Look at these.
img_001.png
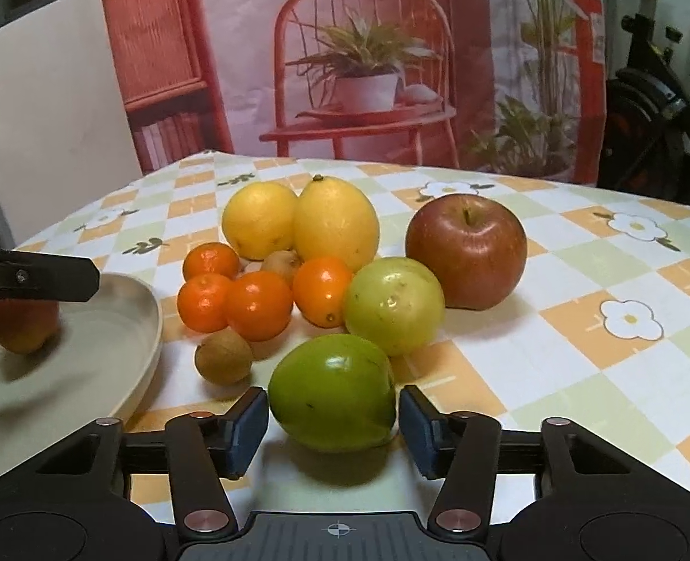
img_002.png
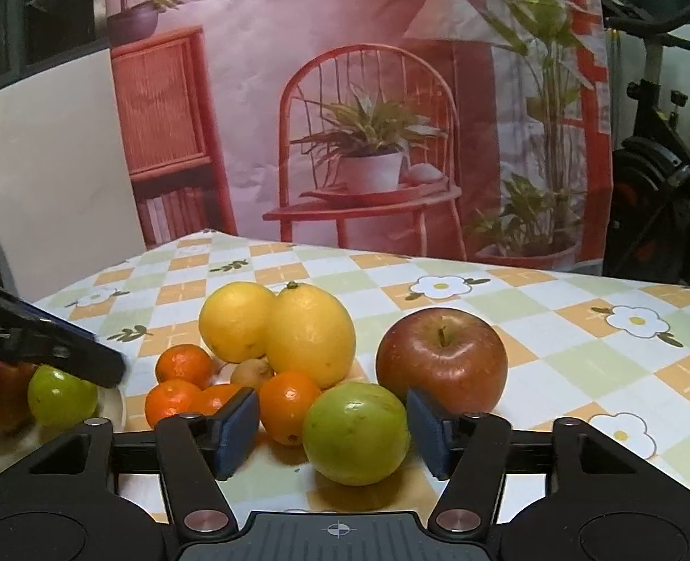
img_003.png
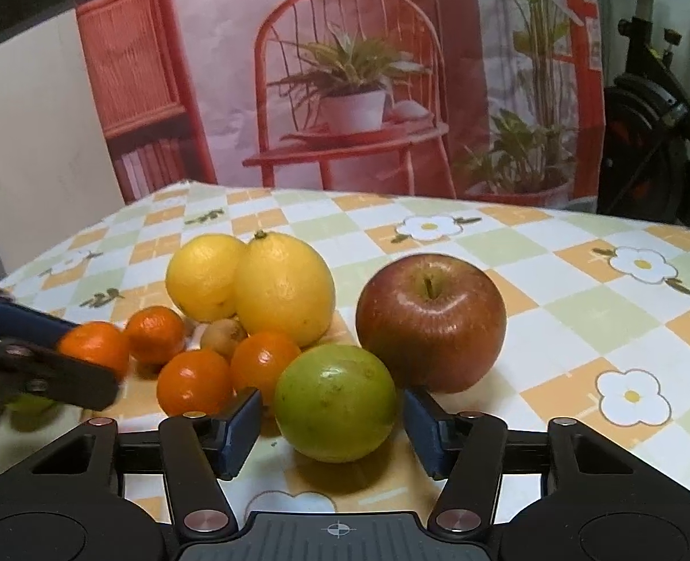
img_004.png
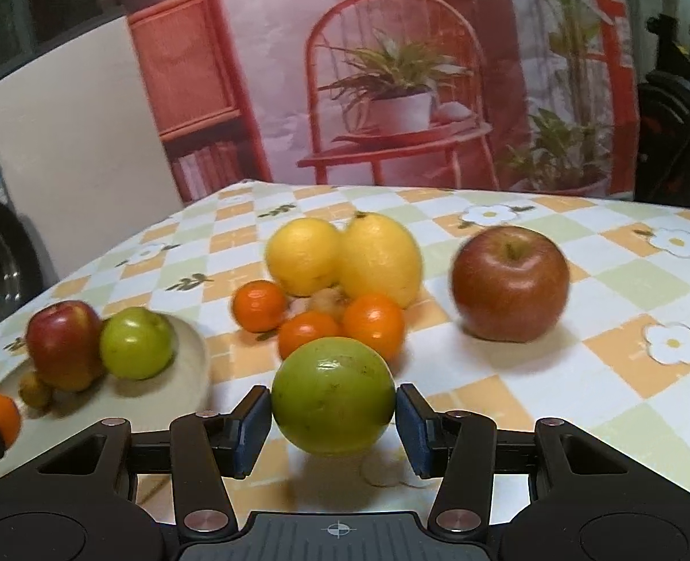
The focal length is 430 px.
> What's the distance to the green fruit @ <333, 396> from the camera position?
128 mm.
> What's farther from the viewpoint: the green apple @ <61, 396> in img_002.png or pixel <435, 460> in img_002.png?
The green apple @ <61, 396> in img_002.png.
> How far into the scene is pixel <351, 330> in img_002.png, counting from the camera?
Estimated at 248 mm.
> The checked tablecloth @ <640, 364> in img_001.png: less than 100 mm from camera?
nope
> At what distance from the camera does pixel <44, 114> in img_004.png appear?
Maybe 970 mm.
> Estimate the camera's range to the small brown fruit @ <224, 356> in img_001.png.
I'd say 189 mm.
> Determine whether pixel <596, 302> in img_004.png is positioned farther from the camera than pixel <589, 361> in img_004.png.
yep
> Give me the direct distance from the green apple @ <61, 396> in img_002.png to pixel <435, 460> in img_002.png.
approx 216 mm
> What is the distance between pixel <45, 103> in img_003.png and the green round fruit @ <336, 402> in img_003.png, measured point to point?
Straight line: 1237 mm.
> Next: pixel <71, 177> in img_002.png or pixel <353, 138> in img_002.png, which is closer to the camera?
Pixel <353, 138> in img_002.png, I think.
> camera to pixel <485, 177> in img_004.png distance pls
I'd say 972 mm.
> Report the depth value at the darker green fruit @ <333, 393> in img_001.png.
Maybe 129 mm.
